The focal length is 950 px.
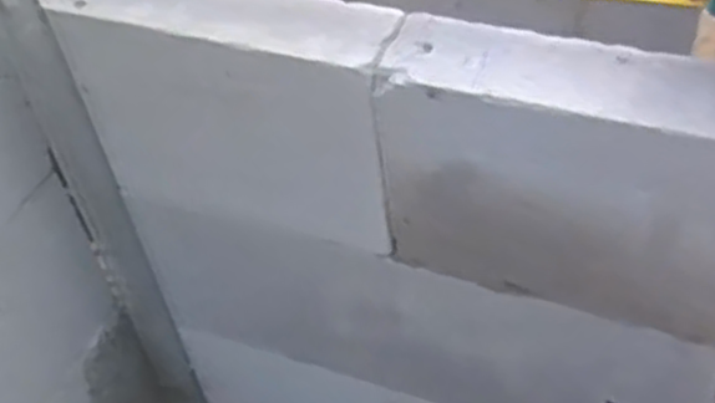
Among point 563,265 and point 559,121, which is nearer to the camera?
point 559,121

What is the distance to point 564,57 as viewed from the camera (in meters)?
0.626

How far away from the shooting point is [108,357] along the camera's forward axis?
1.034 meters

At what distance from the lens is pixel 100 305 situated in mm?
1007

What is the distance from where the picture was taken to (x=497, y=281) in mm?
742

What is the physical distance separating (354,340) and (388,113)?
0.322 meters

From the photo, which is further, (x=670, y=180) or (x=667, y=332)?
(x=667, y=332)

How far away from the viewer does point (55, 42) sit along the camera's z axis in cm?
75.0

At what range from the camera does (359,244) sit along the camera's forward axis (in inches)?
30.94

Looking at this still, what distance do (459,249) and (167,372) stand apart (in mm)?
458

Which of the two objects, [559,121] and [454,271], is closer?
[559,121]

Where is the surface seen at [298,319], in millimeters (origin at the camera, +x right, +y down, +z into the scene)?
(-57, 114, 930)

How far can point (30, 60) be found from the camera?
75.5 cm

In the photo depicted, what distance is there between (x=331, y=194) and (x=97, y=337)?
0.396m

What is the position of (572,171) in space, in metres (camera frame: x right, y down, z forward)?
(0.142, -0.020, 0.622)

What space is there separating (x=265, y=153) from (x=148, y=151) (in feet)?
0.411

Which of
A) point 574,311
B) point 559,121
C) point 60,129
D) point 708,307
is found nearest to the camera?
point 559,121

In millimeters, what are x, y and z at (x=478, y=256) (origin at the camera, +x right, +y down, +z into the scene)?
(93, 42, 730)

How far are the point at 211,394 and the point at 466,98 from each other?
0.621 metres

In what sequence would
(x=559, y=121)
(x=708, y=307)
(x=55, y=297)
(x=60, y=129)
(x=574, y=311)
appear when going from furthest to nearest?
(x=55, y=297) → (x=60, y=129) → (x=574, y=311) → (x=708, y=307) → (x=559, y=121)

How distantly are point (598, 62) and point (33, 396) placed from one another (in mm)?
652

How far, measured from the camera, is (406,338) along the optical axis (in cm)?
86.6

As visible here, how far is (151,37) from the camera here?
69.1 cm
